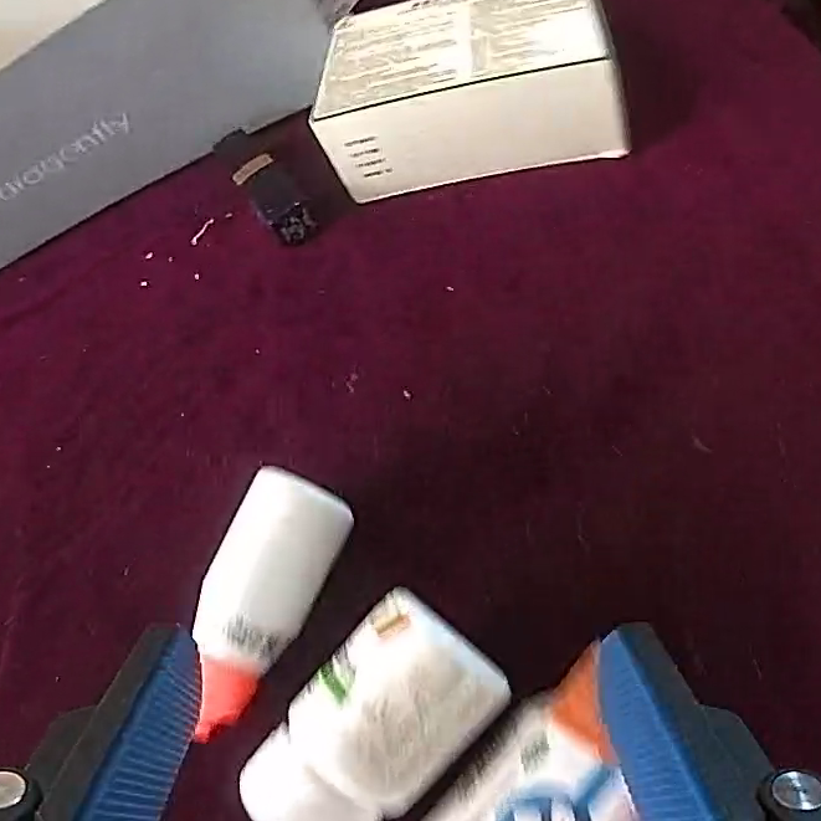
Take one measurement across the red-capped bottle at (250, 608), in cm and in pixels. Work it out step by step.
Actual span: about 2.8 cm
Opposite edges: (200, 584), (300, 633)
Apparent span = sqrt((300 - 200)^2 + (633 - 584)^2) = 111 px
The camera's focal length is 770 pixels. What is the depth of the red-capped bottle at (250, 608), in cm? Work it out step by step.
Depth = focal length * actual span / apparent span = 770 * 2.8 / 111 = 19.4 cm
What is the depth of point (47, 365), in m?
0.293
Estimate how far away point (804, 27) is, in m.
0.829
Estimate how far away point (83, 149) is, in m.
0.292
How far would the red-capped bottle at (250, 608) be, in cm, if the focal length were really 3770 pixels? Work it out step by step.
Depth = focal length * actual span / apparent span = 3770 * 2.8 / 111 = 95.1 cm
